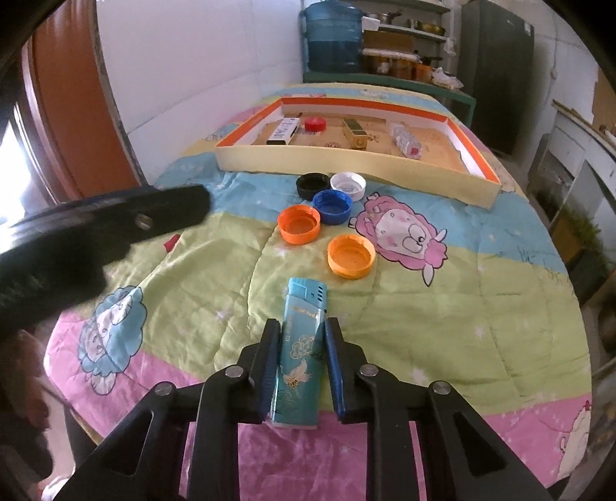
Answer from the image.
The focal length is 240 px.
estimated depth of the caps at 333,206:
7.4 inches
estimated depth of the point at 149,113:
8.6 inches
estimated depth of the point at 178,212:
3.3 inches
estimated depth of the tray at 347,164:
7.9 inches
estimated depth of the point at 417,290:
5.4 inches
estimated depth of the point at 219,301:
5.7 inches
